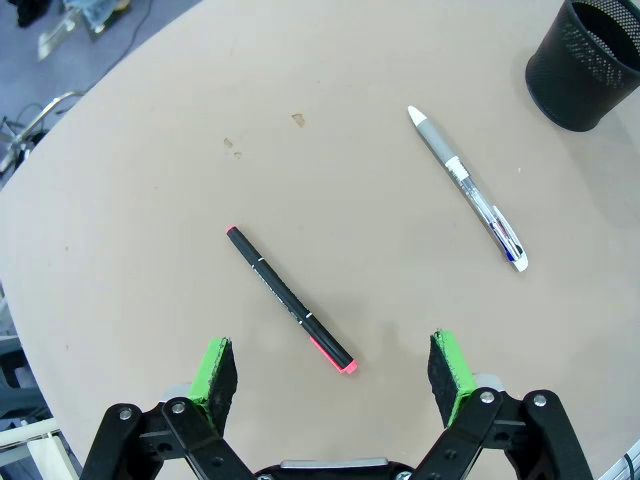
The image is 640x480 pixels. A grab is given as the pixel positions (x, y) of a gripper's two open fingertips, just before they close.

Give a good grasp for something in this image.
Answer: [[273, 314], [308, 284]]

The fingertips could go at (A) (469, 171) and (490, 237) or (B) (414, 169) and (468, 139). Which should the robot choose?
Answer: B

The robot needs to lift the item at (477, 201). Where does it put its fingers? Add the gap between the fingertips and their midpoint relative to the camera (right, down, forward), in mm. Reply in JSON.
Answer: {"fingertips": [[449, 200], [484, 176]], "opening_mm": 32, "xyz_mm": [104, -40, 239]}

